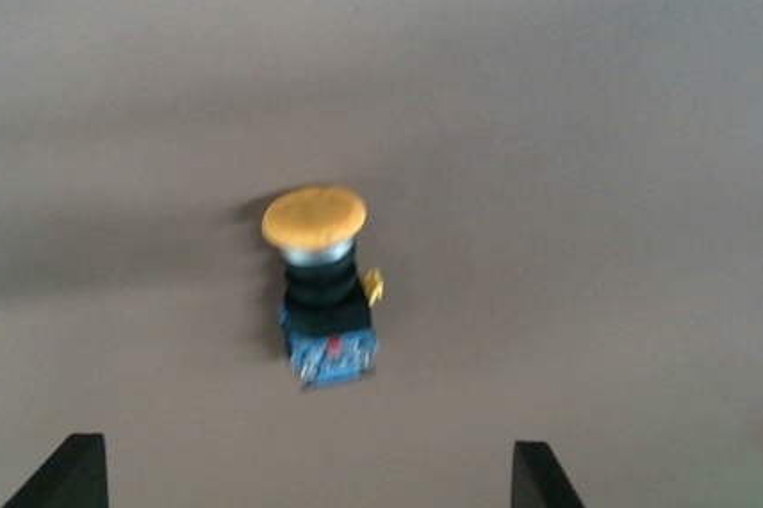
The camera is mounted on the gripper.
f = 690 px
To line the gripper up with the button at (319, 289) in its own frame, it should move 0.2 cm left and 2.6 cm up.
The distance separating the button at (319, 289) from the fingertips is 10.5 cm.
